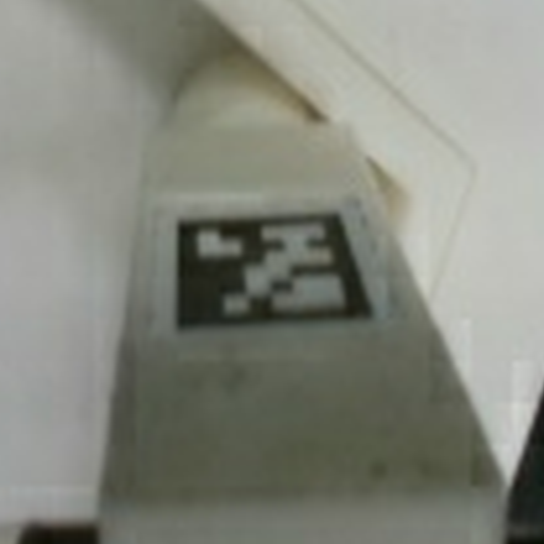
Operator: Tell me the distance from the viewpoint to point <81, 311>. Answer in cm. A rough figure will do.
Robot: 15
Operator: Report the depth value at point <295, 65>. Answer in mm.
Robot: 122
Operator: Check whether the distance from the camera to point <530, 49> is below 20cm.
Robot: yes
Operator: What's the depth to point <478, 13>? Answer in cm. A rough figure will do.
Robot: 13
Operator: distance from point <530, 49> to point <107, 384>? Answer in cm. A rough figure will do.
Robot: 8
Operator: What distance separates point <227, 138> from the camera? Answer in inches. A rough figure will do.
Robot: 4
